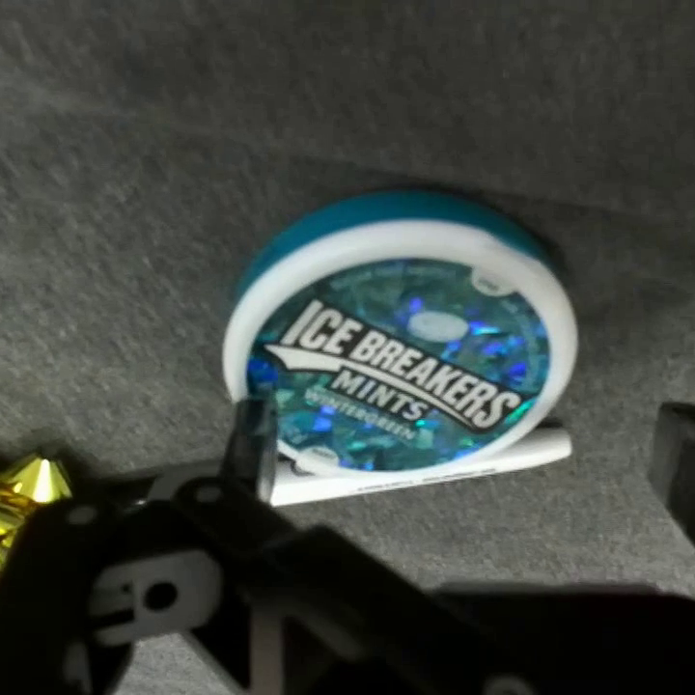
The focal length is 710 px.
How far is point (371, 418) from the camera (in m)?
0.170
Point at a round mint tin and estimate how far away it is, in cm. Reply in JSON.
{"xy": [397, 358], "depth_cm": 15.7}
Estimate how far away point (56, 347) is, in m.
0.177
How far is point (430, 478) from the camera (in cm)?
19.2
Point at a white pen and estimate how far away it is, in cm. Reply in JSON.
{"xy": [416, 476], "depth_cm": 18.8}
